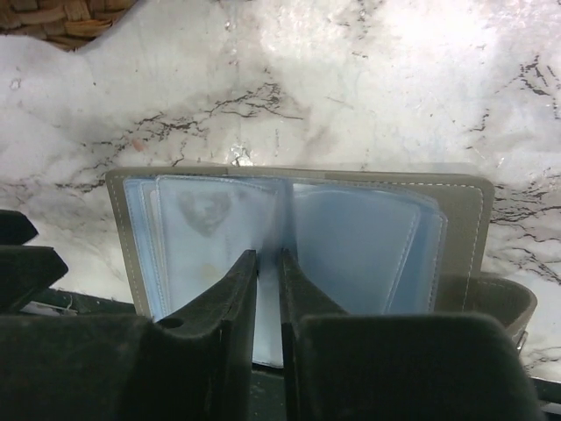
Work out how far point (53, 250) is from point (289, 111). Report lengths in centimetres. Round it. Looks like 11 centimetres.
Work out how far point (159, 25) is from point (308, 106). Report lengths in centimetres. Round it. Looks like 7 centimetres.
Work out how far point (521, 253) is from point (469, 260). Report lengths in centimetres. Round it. Looks like 2 centimetres.
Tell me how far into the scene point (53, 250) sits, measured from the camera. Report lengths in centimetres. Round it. Estimated at 13 centimetres.
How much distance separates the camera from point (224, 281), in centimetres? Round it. Somewhere near 10 centimetres.
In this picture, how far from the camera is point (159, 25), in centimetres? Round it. Looks like 13 centimetres.
